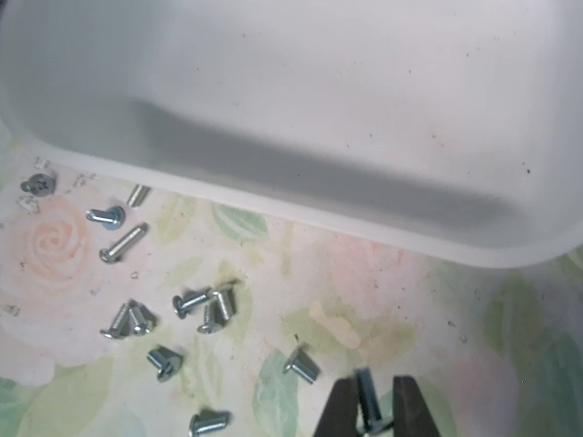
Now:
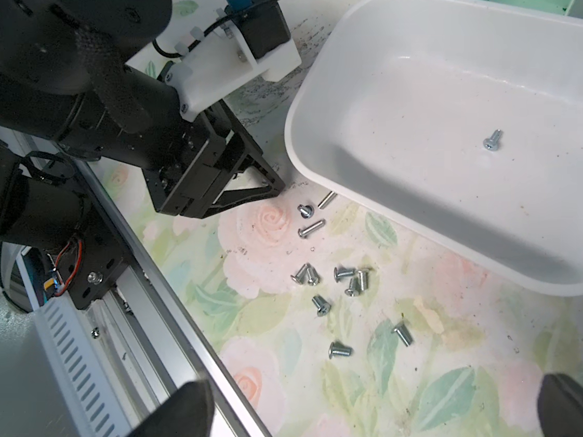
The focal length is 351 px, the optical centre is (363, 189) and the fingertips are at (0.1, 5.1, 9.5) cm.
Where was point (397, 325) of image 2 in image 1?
[291, 355]
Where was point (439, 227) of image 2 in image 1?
[321, 198]
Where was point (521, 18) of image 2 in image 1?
out of view
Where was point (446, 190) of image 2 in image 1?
[325, 136]
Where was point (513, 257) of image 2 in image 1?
[433, 213]
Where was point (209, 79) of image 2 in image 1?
out of view
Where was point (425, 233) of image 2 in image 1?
[299, 216]
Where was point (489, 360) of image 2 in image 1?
[430, 365]
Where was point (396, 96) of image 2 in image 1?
[222, 7]
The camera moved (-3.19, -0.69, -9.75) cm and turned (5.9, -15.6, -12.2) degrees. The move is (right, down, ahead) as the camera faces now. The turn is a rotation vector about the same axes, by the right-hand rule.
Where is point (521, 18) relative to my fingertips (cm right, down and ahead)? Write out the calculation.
In image 1: out of view, so can't triangulate
Estimated depth: about 24.5 cm
Right of the camera: about 11.0 cm
Down from the camera: about -11.2 cm
Offset = (right, down, depth) - fingertips = (11.0, -11.2, 24.5) - (0.1, 5.1, 9.5) = (10.9, -16.3, 15.0) cm
Would the fingertips close on that exact spot? no
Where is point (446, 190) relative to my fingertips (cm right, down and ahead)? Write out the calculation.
In image 1: (325, 136)
Lens distortion: small
With the camera's turn undone = (325, 136) rotated by (-5.9, 15.6, 12.2) degrees = (429, 175)
Shift in x = 429 - 446 = -17 px
Pixels from centre = 429 - 363 = 66 px
Depth = (focal length * move right - pixels from centre * move ahead) / shift = (351 * (-3.19) - 66 * (-9.75)) / (-17) = (-1119.69 - (-643.5)) / (-17) = -476.19 / (-17) = 28.0 cm
Right of the camera = (x - centre x) * depth / focal length = (446 - 363) * 28.0 / 351 = 6.6 cm
Down from the camera = (y - centre y) * depth / focal length = (190 - 189) * 28.0 / 351 = 0.1 cm
Offset = (right, down, depth) - fingertips = (6.6, 0.1, 28.0) - (0.1, 5.1, 9.5) = (6.5, -5.0, 18.5) cm
Would the fingertips close on that exact spot? no
